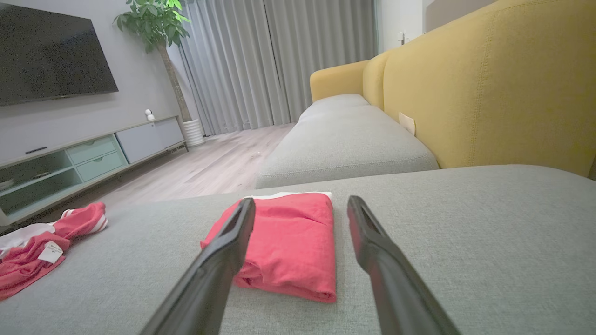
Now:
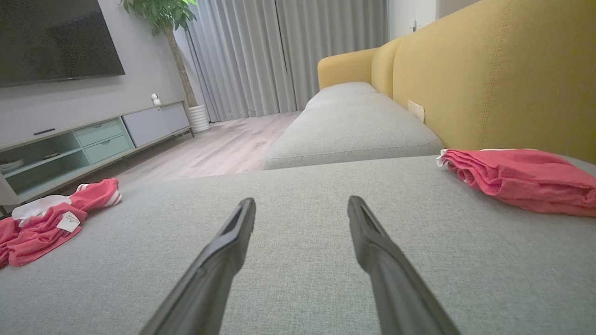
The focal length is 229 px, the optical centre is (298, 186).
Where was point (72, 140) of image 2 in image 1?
[64, 158]
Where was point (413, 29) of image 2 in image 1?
[402, 41]
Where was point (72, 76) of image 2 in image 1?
[64, 94]
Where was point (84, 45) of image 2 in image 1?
[77, 64]
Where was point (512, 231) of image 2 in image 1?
[506, 258]
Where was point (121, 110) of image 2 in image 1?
[114, 127]
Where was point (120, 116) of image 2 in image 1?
[113, 133]
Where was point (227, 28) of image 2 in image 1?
[221, 44]
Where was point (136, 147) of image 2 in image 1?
[129, 163]
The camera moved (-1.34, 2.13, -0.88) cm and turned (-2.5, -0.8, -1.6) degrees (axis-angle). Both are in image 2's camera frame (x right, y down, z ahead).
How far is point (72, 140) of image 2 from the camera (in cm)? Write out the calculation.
In image 1: (64, 158)
Lens distortion: too large to triangulate
Estimated depth ~ 177.5 cm
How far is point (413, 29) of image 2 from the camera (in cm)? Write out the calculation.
In image 1: (402, 41)
Lens distortion: small
Without the rotation = (402, 41) rotated by (2.5, 0.8, 1.6) degrees = (413, 29)
Shift in x = 413 - 413 = 0 px, too small to triangulate
Estimated depth ~ 197.4 cm
